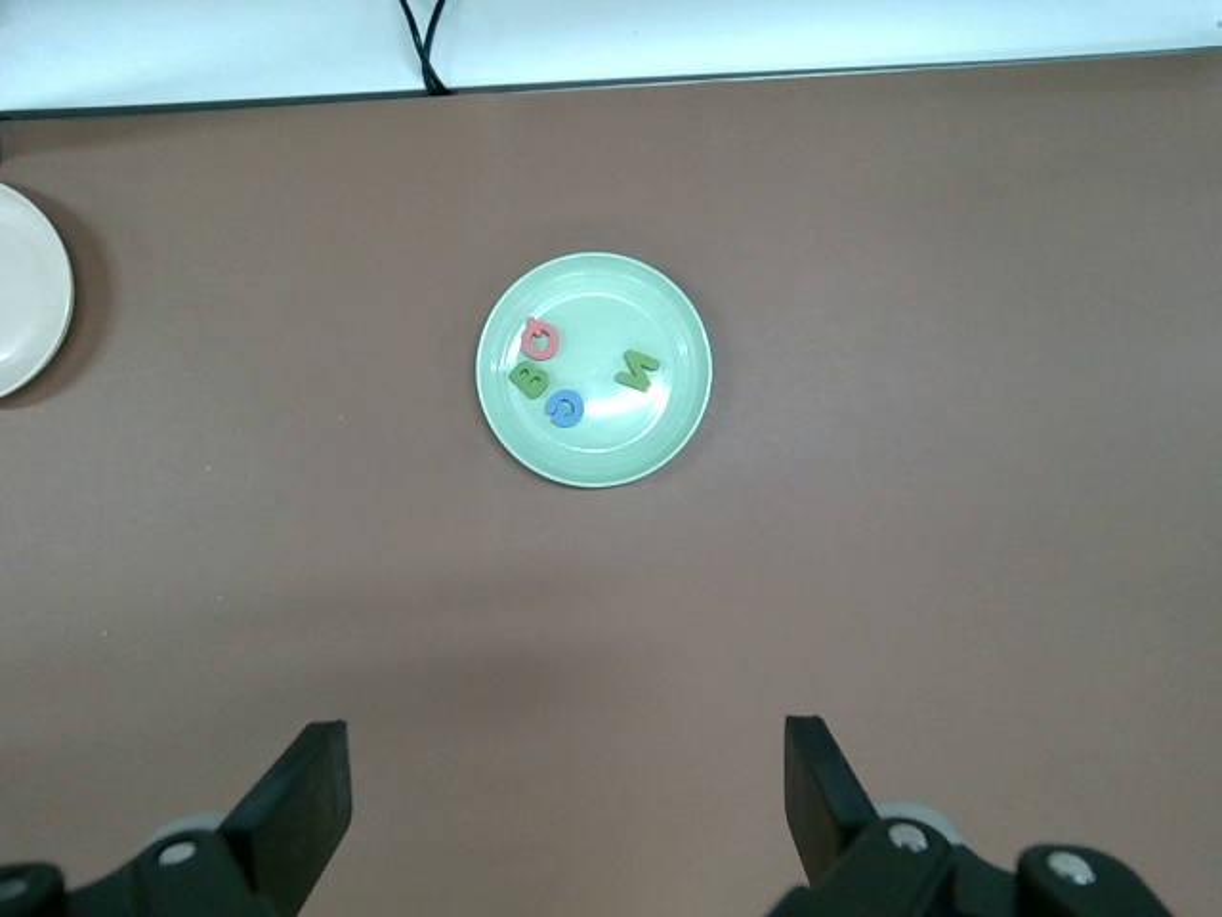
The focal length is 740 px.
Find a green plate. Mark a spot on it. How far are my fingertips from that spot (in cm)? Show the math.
Where the fingertips would meet: pixel (566, 730), depth ≈ 16.4 cm
Green plate: pixel (592, 358), depth ≈ 64.2 cm
Ahead = object depth - fingertip depth = 64.2 - 16.4 = 47.8 cm
Right of the fingertips ≈ -0.9 cm
Down from the fingertips ≈ -14.9 cm
Straight-line distance = √(ahead² + right² + down²) = √(47.8² + (-0.9)² + (-14.9)²) = 50.1 cm
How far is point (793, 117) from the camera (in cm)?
65.7
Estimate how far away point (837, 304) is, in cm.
65.1
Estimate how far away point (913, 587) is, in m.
0.643
